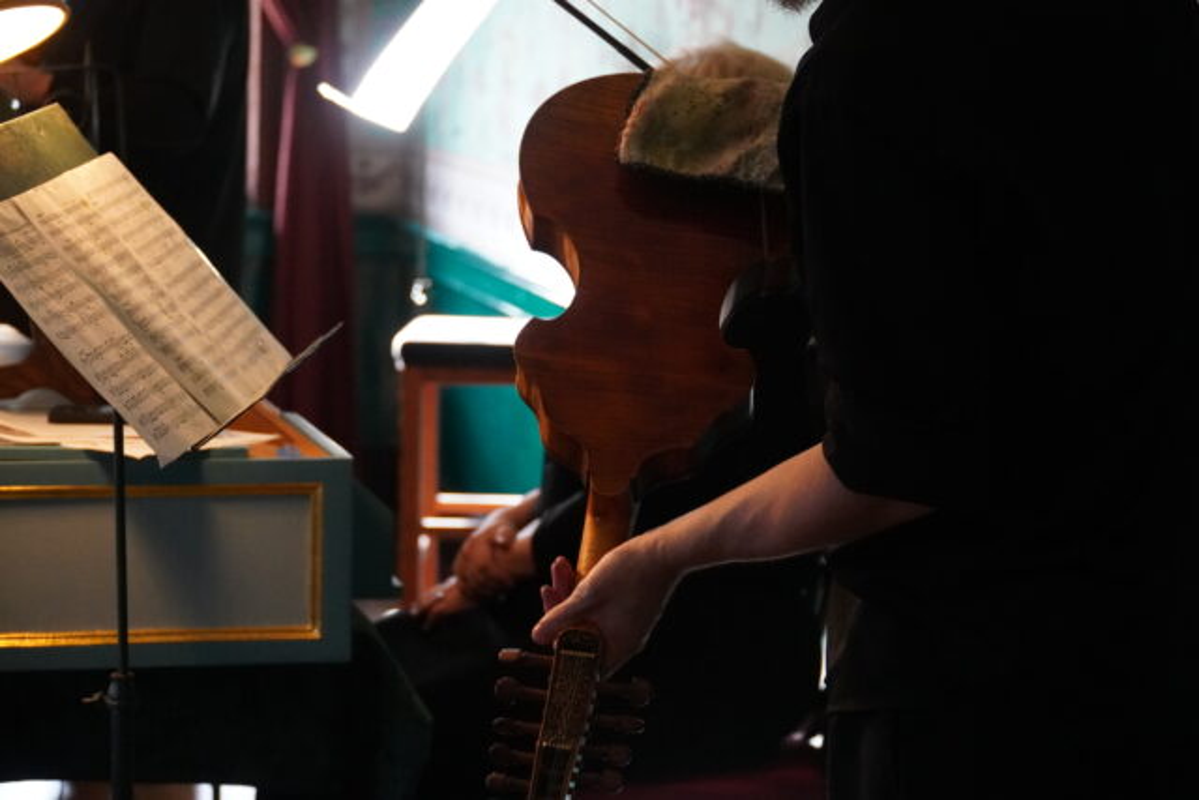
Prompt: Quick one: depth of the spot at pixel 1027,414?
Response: around 2.32m

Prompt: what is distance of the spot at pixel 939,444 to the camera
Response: around 2.30m

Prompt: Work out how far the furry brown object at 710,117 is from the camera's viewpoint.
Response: around 2.72m

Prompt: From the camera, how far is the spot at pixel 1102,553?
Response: around 2.37m

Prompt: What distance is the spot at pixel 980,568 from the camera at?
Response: around 2.40m

